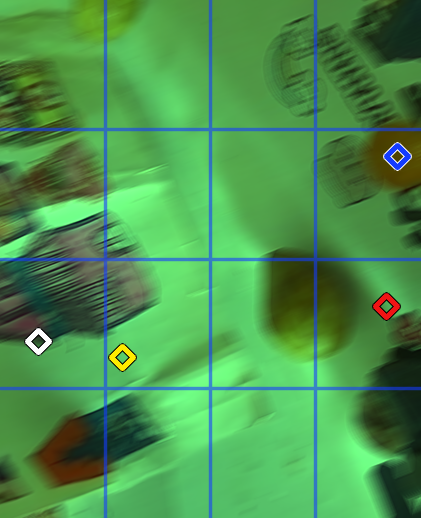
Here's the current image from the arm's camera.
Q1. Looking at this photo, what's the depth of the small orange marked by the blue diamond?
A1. Approx. 0.207 meters.

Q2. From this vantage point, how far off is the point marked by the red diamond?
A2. Approx. 0.267 meters.

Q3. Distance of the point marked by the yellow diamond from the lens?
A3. Approx. 0.299 meters.

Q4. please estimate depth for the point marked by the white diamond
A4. Approx. 0.275 meters.

